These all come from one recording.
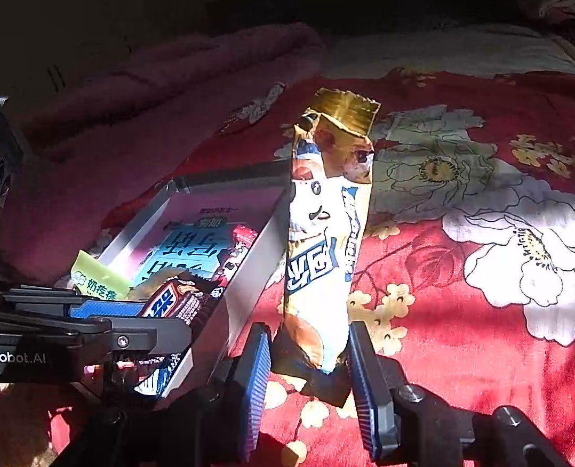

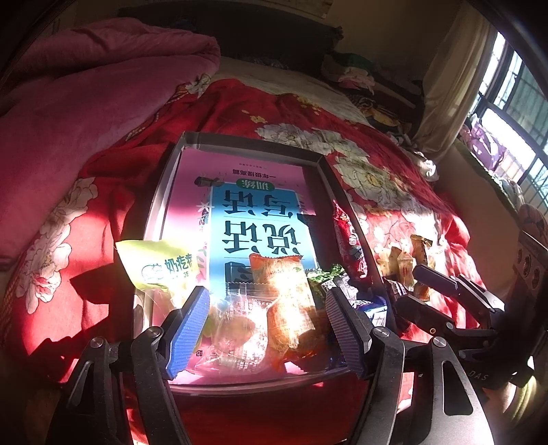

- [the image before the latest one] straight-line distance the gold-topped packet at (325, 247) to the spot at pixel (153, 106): 84.6cm
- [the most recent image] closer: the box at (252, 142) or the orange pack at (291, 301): The orange pack
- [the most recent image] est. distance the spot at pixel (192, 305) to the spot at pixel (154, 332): 2.5cm
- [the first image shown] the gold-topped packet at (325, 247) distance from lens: 9.7cm
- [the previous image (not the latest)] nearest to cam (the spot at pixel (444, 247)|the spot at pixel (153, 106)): The spot at pixel (444, 247)
